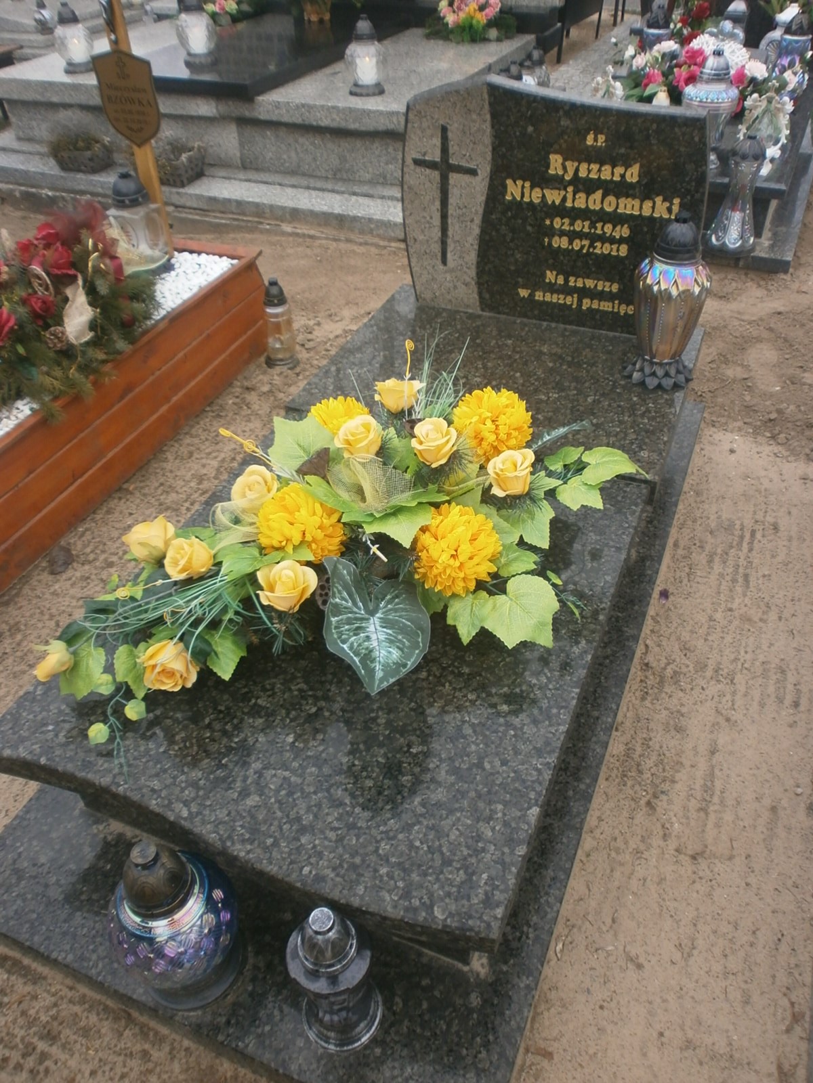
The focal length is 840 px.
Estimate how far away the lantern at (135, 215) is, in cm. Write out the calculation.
Edge pixels: (125, 170), (148, 270)
Physical span ≈ 33.0 cm
Span in pixels = √((148 - 125)² + (270 - 170)²) = 103 px
Depth = focal length · physical span / span in pixels = 840 · 33.0 / 103 = 269.1 cm
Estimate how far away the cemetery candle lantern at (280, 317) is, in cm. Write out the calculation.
Edge pixels: (276, 278), (279, 366)
Physical span ≈ 28.3 cm
Span in pixels = √((279 - 276)² + (366 - 278)²) = 88 px
Depth = focal length · physical span / span in pixels = 840 · 28.3 / 88 = 270.1 cm
